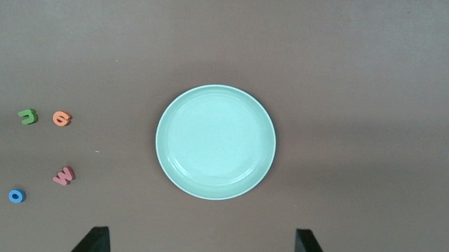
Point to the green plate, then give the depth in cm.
[217, 141], 54 cm
